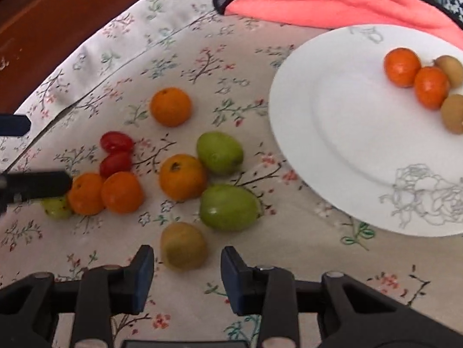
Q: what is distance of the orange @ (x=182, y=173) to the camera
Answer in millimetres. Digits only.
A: 201
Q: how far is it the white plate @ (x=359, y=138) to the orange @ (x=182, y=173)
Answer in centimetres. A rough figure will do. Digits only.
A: 12
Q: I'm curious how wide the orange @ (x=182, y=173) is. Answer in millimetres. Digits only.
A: 31
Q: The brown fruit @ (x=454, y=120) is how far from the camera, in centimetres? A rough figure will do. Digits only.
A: 15
